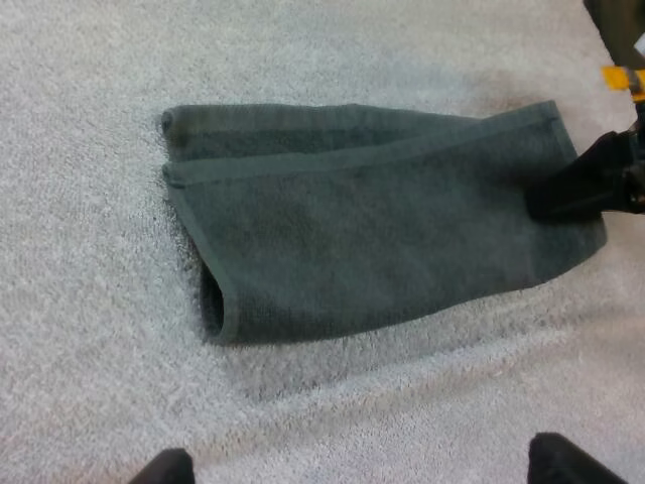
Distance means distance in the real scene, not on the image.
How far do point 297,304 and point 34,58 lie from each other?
180mm

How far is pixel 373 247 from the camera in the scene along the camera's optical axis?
36.9cm

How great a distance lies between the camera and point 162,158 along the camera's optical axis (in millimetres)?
322

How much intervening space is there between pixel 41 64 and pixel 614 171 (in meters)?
0.339

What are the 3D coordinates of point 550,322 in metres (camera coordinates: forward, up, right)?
(0.426, -0.048, 0.149)

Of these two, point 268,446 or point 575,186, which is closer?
point 268,446

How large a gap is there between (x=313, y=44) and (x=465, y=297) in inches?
7.58

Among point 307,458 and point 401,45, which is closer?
point 307,458

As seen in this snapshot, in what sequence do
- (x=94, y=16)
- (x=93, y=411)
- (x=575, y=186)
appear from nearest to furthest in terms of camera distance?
(x=93, y=411) → (x=94, y=16) → (x=575, y=186)

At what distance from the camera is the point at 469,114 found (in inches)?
18.19

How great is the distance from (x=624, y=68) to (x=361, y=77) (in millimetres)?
338

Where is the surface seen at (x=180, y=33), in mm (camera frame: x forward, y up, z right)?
(357, 126, -88)

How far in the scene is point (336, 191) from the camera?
1.215 ft

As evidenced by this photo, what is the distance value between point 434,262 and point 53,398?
23.0 centimetres

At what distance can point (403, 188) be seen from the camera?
40.0 cm

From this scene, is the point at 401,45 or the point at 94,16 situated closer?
the point at 94,16

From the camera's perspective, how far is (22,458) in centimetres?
24.1

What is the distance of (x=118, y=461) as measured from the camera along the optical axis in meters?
0.259

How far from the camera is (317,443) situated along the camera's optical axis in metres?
0.307

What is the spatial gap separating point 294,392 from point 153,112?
16.6cm

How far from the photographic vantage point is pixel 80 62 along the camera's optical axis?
0.319 m

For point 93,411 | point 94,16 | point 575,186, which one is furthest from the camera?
point 575,186

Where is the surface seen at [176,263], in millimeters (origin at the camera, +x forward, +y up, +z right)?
(305, -6, -78)
